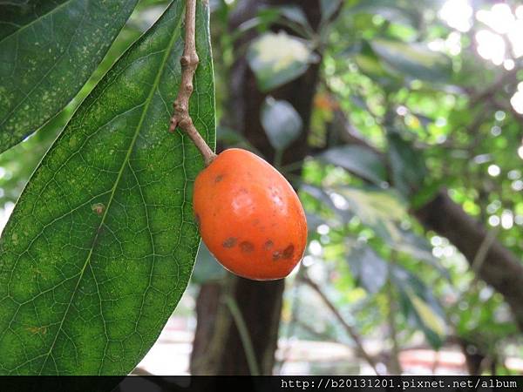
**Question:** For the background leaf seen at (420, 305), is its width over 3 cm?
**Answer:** yes

